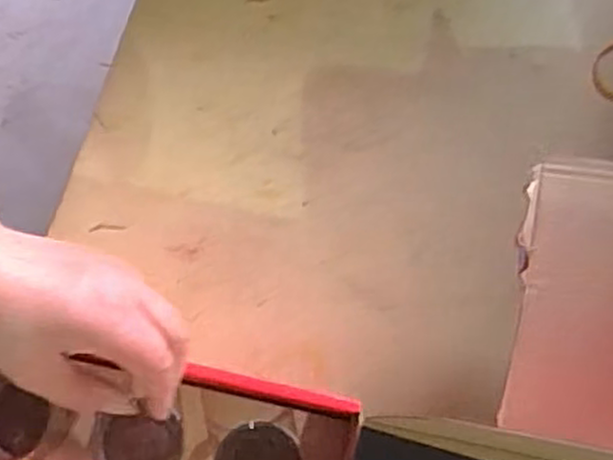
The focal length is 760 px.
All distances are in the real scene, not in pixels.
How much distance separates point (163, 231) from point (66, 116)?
0.864 meters

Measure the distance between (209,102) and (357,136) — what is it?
0.430ft

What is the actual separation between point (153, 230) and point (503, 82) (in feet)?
1.085

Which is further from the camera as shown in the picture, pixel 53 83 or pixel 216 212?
pixel 53 83

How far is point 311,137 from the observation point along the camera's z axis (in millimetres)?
649

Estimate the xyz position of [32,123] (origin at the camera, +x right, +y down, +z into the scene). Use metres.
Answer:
(-0.508, -0.198, 1.393)

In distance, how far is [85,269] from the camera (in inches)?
15.44

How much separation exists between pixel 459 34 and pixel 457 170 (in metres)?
0.127

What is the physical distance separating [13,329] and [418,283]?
33.8 cm

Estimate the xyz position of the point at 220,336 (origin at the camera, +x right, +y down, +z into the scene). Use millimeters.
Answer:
(-68, 85, 601)

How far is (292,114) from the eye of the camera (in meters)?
0.653

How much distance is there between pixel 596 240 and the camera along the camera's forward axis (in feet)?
1.741

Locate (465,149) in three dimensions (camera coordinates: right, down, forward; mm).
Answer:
(136, -69, 659)

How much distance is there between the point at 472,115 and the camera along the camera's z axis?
0.668m

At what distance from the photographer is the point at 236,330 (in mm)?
603

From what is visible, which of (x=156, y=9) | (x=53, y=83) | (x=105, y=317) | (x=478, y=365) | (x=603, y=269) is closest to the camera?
(x=105, y=317)

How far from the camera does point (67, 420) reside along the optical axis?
20.44 inches

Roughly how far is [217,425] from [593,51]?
1.498 feet

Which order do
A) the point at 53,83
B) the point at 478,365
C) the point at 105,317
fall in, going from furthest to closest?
1. the point at 53,83
2. the point at 478,365
3. the point at 105,317

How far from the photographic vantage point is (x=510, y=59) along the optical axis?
0.678m

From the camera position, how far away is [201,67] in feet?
2.169

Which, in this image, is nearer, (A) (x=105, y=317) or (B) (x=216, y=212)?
(A) (x=105, y=317)

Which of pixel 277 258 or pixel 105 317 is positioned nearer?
pixel 105 317
